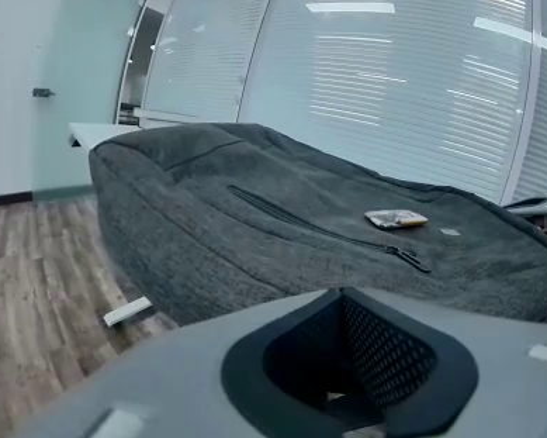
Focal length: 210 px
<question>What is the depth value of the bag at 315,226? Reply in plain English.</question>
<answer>Roughly 7.3 in from the viewpoint.</answer>
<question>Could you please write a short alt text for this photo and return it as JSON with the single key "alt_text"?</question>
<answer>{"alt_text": "Wide-angle view of a dark grey fabric item with a zip, with a small packet lying on top, in a room with a wood-look floor and blinds behind glass."}</answer>
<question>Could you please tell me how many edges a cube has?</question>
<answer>Twelve edges.</answer>
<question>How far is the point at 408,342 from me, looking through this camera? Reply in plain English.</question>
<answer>Approximately 2.3 in.</answer>
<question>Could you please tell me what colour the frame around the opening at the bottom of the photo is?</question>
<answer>Dark, nearly black.</answer>
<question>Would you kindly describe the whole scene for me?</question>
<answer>A large dark grey fabric item with a zip stretches across the middle of the view, with a small, light-coloured packet resting on it. In the foreground is a grey surface with a dark-framed opening, and behind are glass panels with white blinds. A wood-look floor shows on the left, near a pale greenish door or panel with a handle.</answer>
